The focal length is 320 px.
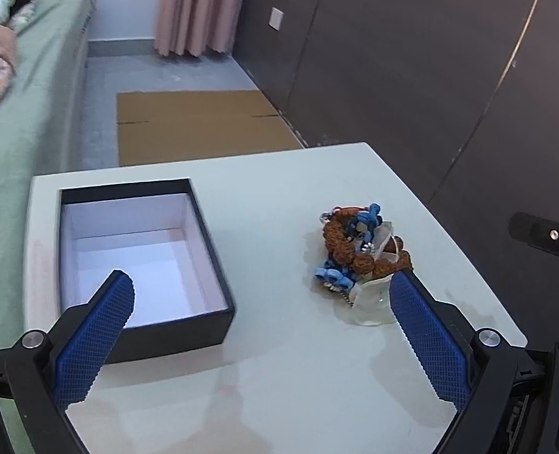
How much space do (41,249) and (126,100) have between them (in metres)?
1.161

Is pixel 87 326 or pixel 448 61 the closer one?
pixel 87 326

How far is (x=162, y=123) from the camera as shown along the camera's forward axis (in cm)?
111.1

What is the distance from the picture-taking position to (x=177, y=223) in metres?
0.274

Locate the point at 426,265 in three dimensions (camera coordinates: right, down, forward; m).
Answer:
(0.163, 0.047, 0.331)

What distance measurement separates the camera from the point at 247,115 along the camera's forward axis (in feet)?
4.206

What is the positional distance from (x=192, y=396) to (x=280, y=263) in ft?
0.465

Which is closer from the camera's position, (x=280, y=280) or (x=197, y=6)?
(x=280, y=280)

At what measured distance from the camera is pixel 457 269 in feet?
1.099

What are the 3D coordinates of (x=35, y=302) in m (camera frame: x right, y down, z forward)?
(-0.185, 0.066, 0.191)

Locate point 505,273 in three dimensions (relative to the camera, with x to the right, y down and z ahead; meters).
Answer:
(0.521, 0.126, 0.604)

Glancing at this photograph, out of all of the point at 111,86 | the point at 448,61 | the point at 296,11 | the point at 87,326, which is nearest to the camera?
the point at 87,326

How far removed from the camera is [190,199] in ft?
0.780

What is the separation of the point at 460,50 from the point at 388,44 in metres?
0.244

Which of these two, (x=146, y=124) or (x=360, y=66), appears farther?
(x=146, y=124)

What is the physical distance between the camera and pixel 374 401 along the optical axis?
220 millimetres

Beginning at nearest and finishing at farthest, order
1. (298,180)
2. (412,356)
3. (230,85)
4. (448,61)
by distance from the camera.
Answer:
(412,356)
(298,180)
(448,61)
(230,85)

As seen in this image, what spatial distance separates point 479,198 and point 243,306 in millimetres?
644

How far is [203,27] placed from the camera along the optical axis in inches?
53.74

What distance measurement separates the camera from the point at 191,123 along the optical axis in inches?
45.66

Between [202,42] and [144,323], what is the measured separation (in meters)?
1.622

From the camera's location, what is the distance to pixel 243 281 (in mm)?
267

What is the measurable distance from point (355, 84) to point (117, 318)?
100.0 cm
